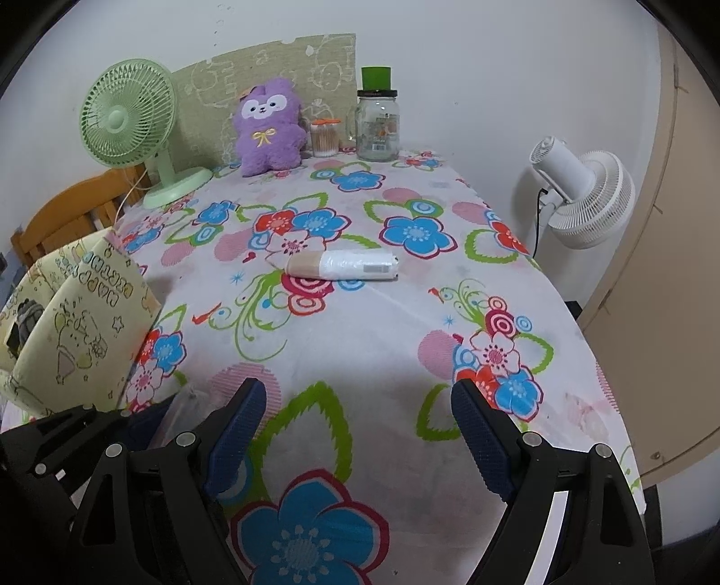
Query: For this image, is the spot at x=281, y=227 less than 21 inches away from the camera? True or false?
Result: true
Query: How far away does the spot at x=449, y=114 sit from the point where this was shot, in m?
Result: 0.508 metres
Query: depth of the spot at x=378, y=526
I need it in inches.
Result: 4.3 inches
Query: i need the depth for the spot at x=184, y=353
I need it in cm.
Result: 18.7 centimetres
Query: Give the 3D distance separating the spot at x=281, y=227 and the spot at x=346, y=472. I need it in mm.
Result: 267 millimetres
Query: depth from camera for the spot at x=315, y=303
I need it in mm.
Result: 219 millimetres
